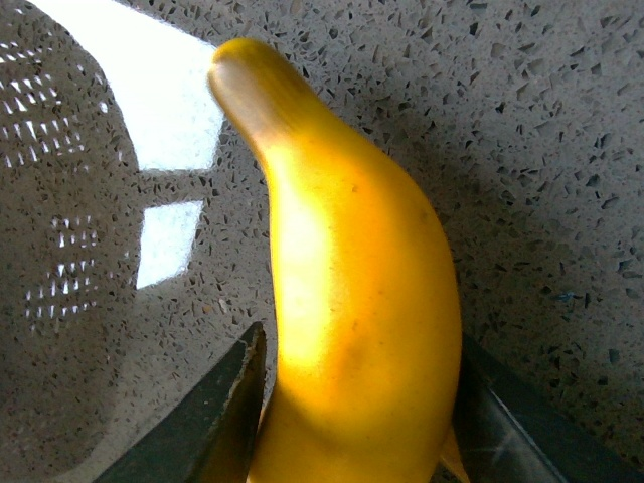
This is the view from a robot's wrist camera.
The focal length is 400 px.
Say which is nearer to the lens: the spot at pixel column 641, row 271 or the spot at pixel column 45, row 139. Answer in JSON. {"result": "spot at pixel column 641, row 271"}
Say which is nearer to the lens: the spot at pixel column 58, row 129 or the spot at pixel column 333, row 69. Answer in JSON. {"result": "spot at pixel column 333, row 69"}
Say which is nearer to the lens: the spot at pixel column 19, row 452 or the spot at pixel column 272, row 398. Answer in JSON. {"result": "spot at pixel column 272, row 398"}
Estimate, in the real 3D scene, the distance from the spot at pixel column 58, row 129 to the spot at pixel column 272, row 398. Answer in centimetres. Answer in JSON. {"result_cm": 11.7}
